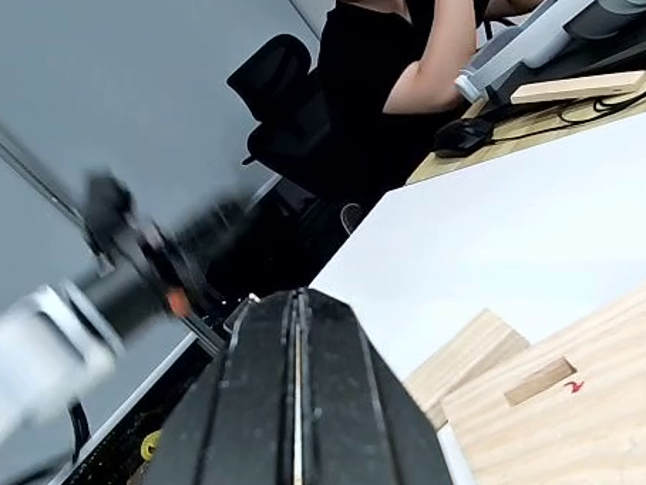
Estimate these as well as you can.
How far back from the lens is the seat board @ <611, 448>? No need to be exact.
The depth is 7 in.
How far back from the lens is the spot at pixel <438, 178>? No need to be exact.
It's roughly 24 in from the lens.
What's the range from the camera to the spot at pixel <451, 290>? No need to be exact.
15 in, roughly.
